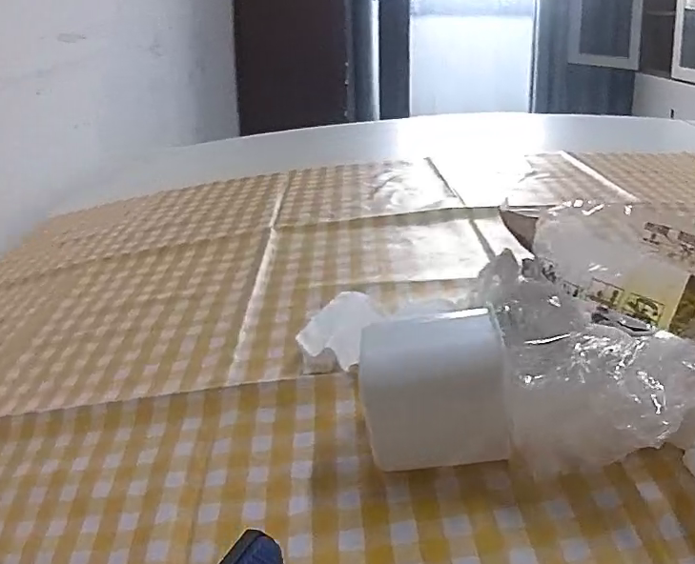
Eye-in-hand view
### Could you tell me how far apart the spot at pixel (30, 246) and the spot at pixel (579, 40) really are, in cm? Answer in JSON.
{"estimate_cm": 321.2}

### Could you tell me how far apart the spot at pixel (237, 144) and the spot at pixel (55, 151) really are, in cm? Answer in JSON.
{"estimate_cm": 34.1}

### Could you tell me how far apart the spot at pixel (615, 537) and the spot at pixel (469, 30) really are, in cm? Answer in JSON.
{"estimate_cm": 368.8}

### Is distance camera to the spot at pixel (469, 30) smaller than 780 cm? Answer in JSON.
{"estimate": true}

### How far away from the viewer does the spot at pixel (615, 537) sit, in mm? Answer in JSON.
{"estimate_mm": 194}

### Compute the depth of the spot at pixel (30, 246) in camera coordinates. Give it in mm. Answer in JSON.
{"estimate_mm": 693}

